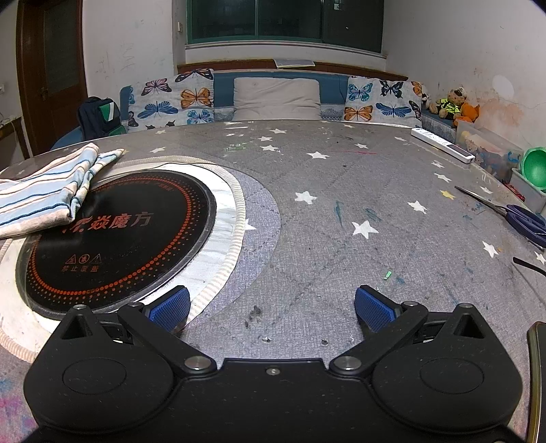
(1) Relative to the camera, is the round black induction hob located at <116, 235> nearer than the white remote located at <443, 144>? Yes or no?
Solution: Yes.
(2) distance the round black induction hob located at <116, 235> and the butterfly-cushioned sofa located at <273, 98>
(in centimetres) Number only.
Solution: 159.1
(3) From where this photo was taken, how far away is the butterfly-cushioned sofa located at <273, 98>? (in centimetres) Number only.
Solution: 153.7
(4) From where this photo was taken, how far away is the spot at pixel <203, 189>? (in centimetres) Number only.
Solution: 27.0
(5) Report the depth value at the spot at pixel <119, 198>. (in centimetres) Number only.
Solution: 25.9
(6) Compute the depth of the spot at pixel <68, 188> in camera coordinates. (in centimetres) Number only.
Solution: 23.2
